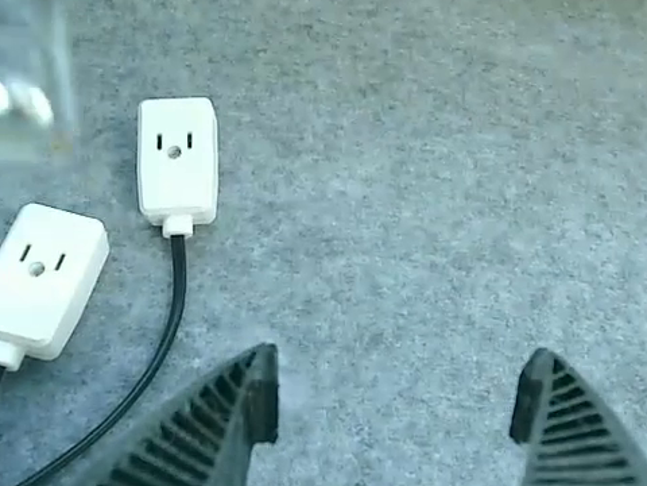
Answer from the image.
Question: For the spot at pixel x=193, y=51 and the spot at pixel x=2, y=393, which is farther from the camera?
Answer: The spot at pixel x=193, y=51 is the more distant one.

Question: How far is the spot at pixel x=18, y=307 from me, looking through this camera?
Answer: It's 8.2 in away.

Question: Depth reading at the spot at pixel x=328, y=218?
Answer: It's 10.9 in away.

